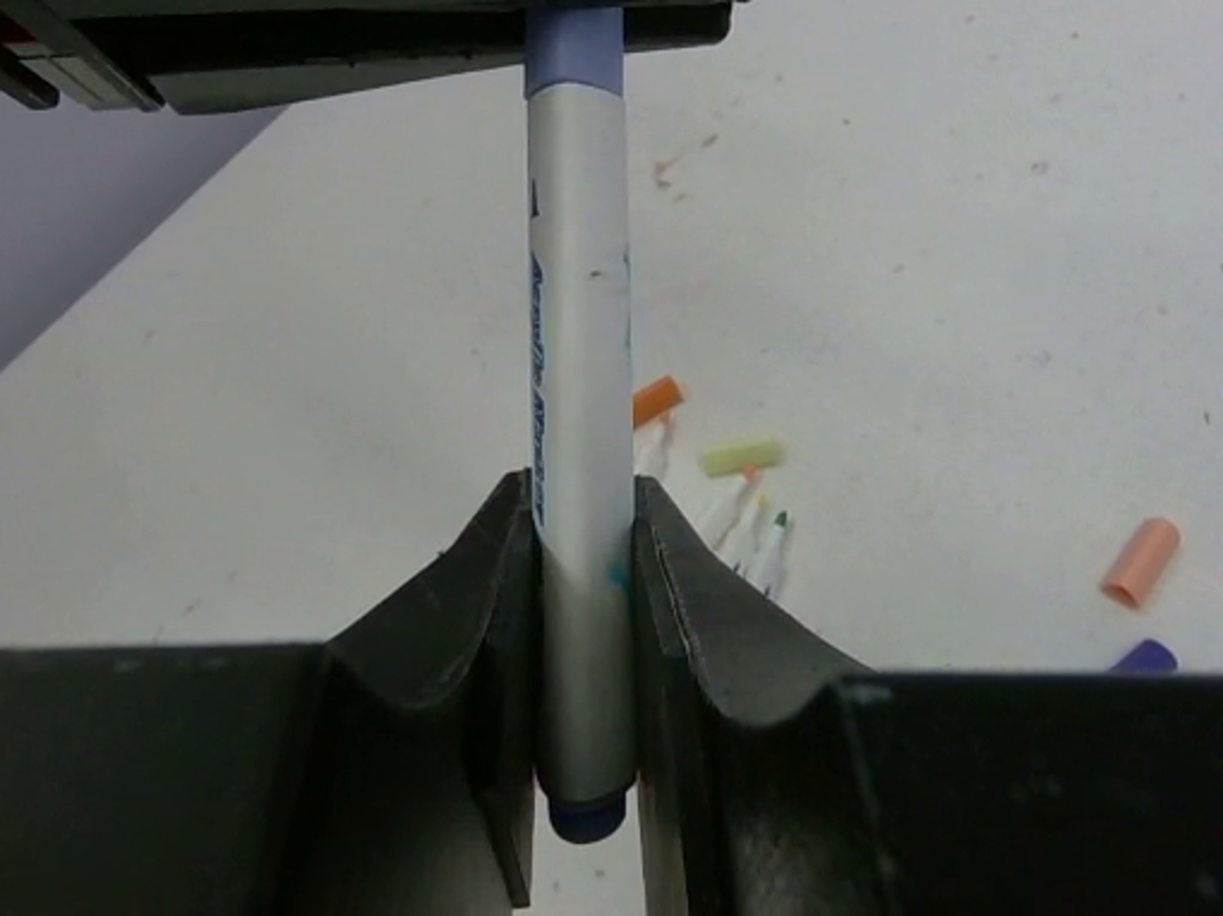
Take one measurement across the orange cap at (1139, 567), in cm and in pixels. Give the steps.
True size ≈ 3.2 cm
Opposite edges: (1118, 599), (1170, 522)
Apparent size = √((1170 - 1118)² + (599 - 522)²) = 93 px
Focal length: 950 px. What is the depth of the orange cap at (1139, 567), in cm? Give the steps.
Depth = focal length × true size / apparent size = 950 × 3.2 / 93 = 32.7 cm
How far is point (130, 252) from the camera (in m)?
0.651
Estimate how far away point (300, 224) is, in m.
0.571
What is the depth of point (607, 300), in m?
0.114
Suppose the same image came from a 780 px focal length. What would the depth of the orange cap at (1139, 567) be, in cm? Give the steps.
Depth = focal length × true size / apparent size = 780 × 3.2 / 93 = 26.8 cm
